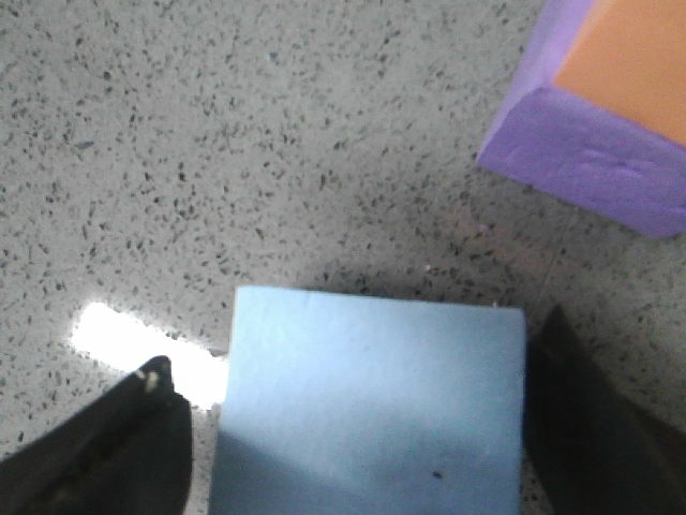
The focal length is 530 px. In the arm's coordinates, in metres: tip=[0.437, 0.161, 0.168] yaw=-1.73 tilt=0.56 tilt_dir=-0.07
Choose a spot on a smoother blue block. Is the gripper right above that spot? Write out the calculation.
Smoother blue block: at (375, 407)
Spot straight below the gripper: (353, 390)
Gap right in the image ≈ 0.004 m
Gap up in the image ≈ -0.002 m
Image right, in the arm's axes = (cos(yaw), sin(yaw)) = (cos(-1.73), sin(-1.73)) = (-0.159, -0.987)
Image up, in the arm's axes = (-sin(yaw), cos(yaw)) = (0.987, -0.159)
Move = gap right · image right + gap up · image up = 0.004 · (-0.159, -0.987) + (-0.002) · (0.987, -0.159) = (-0.003, -0.004) m
New position = tip + move = (0.437, 0.161) + (-0.003, -0.004) = (0.434, 0.157) m
Length of the move = √((-0.003)² + (-0.004)²) = 0.005 m
Lined up (within 0.02 m)? 0.005 < 0.02, so yes
